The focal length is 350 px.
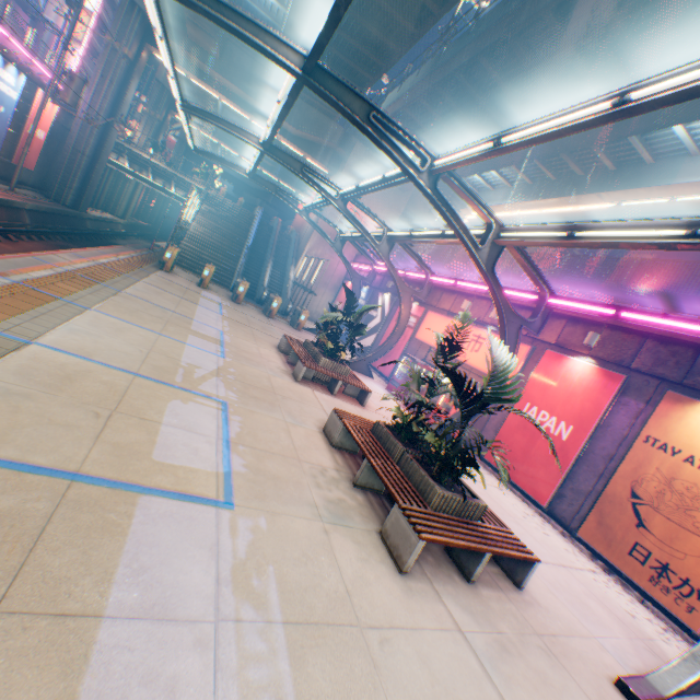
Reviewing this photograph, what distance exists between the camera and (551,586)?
20.9 feet

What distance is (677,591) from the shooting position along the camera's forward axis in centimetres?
725

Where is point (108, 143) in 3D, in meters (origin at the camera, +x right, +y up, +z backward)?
(-17.14, 14.65, -24.88)

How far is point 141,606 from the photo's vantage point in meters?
2.77

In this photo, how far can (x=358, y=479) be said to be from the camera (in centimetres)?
630

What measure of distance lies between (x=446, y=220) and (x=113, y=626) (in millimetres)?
9931

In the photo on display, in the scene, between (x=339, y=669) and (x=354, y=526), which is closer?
(x=339, y=669)

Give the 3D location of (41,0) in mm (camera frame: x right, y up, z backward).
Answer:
(-31423, 35538, -35594)

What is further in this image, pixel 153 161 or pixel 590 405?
pixel 153 161

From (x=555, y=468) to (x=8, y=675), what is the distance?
11483 millimetres

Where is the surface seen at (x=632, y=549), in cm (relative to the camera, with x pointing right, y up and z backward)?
(653, -461, -809)

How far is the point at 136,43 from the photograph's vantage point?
23.3m

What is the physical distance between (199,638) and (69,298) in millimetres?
8618

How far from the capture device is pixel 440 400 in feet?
45.8

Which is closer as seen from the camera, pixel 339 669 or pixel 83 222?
pixel 339 669

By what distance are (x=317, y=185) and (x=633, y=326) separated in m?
12.2

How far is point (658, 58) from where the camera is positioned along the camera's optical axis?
11742 mm

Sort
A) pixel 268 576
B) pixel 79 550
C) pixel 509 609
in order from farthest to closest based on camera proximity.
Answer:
pixel 509 609
pixel 268 576
pixel 79 550

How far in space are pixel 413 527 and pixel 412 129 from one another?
1045 inches

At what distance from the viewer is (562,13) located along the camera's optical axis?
12688 mm

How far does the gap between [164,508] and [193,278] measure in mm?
19929

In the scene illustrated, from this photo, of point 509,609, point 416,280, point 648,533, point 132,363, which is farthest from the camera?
point 416,280

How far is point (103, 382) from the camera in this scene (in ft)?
18.2
